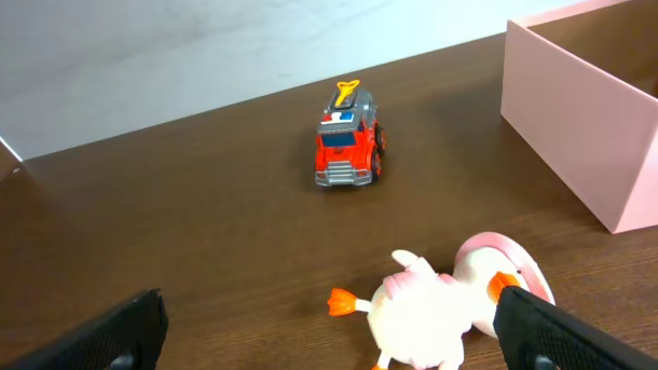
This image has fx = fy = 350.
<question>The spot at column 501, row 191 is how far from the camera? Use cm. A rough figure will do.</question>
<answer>The camera is 30 centimetres from the spot at column 501, row 191.</answer>
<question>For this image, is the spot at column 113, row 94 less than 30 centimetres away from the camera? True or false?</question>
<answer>false</answer>
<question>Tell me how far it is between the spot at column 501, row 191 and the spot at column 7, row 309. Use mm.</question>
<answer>Just about 482 millimetres.</answer>
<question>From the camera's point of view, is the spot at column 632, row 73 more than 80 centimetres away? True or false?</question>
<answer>false</answer>
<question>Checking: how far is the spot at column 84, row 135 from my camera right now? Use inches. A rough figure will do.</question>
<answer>Somewhere near 25 inches.</answer>
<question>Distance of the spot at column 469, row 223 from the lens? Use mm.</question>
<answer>It's about 284 millimetres away.</answer>
